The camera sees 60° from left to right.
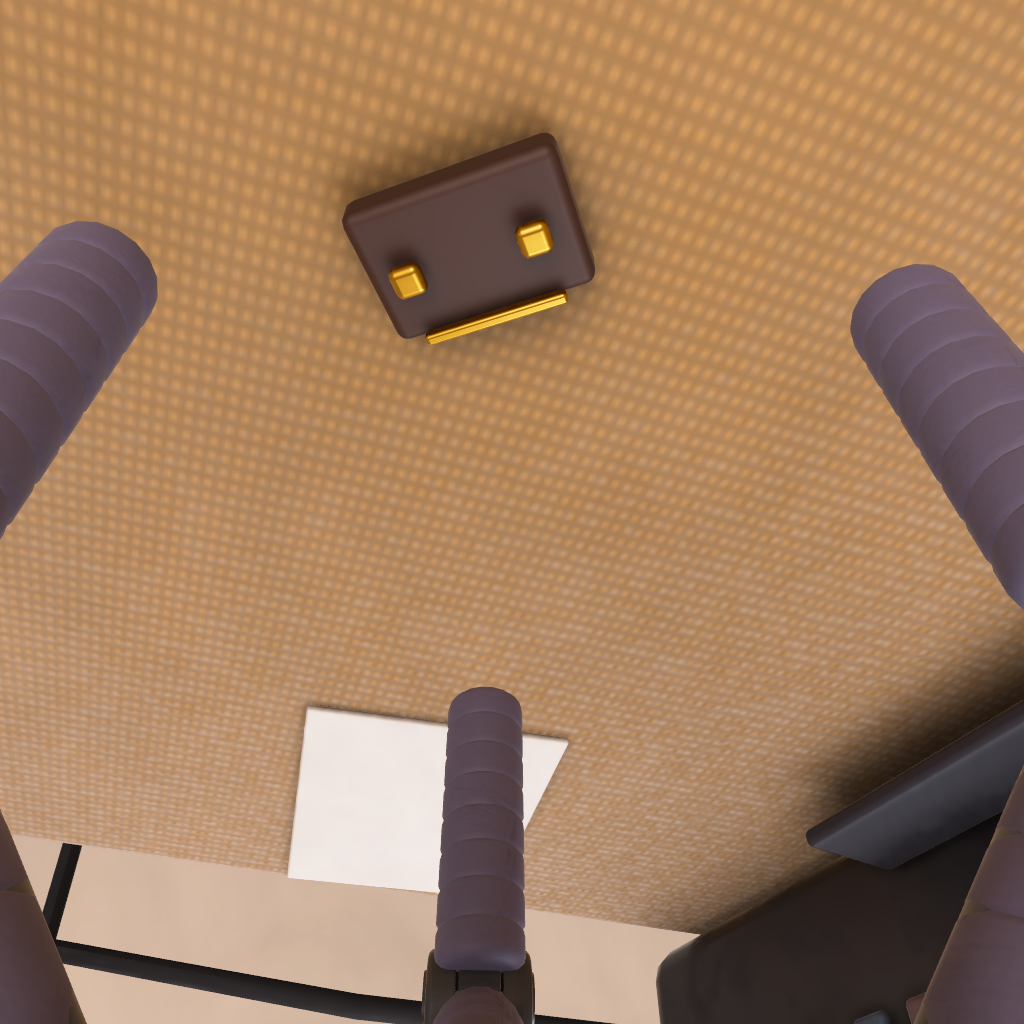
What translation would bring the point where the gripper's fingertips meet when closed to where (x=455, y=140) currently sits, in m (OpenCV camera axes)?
(-0.011, -0.078, 0.071)

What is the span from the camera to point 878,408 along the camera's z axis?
0.831 feet

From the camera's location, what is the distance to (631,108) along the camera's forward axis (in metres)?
0.196

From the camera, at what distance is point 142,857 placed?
6.315 ft

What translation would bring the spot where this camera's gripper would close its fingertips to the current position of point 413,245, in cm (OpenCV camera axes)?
(-2.1, -5.6, 7.7)

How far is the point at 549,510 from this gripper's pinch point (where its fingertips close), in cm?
15.3

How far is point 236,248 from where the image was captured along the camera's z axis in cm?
22.0

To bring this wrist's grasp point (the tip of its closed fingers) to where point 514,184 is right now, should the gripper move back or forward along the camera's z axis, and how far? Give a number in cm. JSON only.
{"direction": "forward", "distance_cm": 6.7}

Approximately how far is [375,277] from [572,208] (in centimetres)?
5.0

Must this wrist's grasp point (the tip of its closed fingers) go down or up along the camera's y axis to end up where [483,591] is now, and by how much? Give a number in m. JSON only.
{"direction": "down", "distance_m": 0.035}

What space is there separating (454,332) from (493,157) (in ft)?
0.139

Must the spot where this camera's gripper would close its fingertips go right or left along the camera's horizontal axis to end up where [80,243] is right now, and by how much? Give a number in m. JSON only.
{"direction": "left", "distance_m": 0.046}

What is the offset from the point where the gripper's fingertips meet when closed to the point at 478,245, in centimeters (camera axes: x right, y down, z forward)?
(-0.6, -5.6, 7.7)

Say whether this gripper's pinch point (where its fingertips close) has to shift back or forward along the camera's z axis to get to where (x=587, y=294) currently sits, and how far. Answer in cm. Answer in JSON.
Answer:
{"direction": "forward", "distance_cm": 9.9}

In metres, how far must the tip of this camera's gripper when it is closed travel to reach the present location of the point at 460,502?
0.150

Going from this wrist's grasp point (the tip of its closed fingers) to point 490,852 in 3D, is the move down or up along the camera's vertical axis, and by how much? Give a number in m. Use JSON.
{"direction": "down", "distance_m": 0.061}

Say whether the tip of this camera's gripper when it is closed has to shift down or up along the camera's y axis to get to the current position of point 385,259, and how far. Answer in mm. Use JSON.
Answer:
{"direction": "up", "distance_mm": 54}

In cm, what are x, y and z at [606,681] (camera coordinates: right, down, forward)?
(3.7, 6.7, 34.5)

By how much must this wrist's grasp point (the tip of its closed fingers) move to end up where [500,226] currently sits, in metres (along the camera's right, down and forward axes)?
(-0.001, -0.060, 0.074)

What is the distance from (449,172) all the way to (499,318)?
3.6 centimetres
